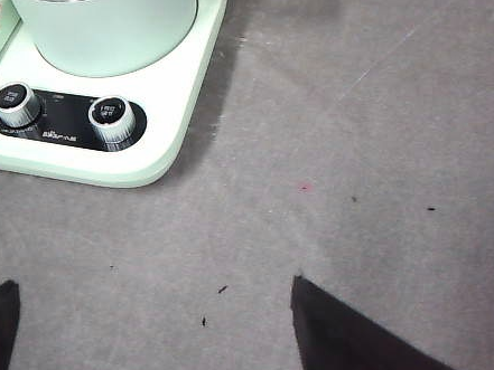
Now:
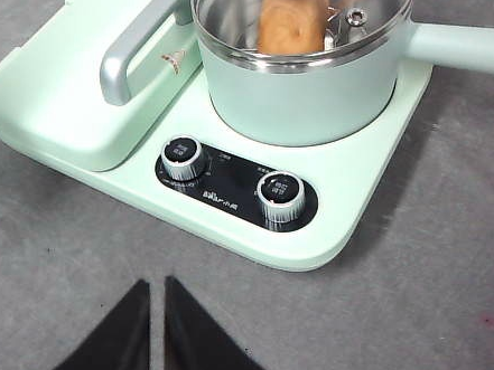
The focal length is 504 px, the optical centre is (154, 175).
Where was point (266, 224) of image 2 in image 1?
[104, 147]
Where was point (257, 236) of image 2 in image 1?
[100, 161]
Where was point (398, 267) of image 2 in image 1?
[228, 163]
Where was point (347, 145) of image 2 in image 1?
[164, 64]
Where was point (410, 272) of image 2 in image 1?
[239, 164]
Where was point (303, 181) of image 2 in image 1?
[129, 102]
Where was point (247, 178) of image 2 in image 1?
[80, 110]
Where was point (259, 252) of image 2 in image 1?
[102, 173]
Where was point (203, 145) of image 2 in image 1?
[35, 90]
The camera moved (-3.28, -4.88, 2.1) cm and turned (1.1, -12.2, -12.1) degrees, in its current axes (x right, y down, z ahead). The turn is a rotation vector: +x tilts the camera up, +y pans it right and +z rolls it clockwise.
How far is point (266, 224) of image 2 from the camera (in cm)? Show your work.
Same point in image 1: (104, 147)
Lens distortion: small
Without the rotation = (104, 147) rotated by (-1.1, 12.2, 12.1) degrees = (217, 158)
Disparity in y = 158 - 224 = -66 px
Pixels from centre = 158 - 175 = -17 px
Depth = (focal length * move down - pixels from centre * move ahead) / disparity = (504 * (-4.88) - (-17) * 2.1) / (-66) = (-2459.52 - (-35.7)) / (-66) = -2423.82 / (-66) = 36.7 cm
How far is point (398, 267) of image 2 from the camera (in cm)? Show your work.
Same point in image 1: (228, 163)
Lens distortion: small
Without the rotation = (228, 163) rotated by (-1.1, 12.2, 12.1) degrees = (342, 201)
Disparity in y = 201 - 267 = -66 px
Pixels from centre = 201 - 175 = 26 px
Depth = (focal length * move down - pixels from centre * move ahead) / disparity = (504 * (-4.88) - 26 * 2.1) / (-66) = (-2459.52 - 54.6) / (-66) = -2514.12 / (-66) = 38.1 cm
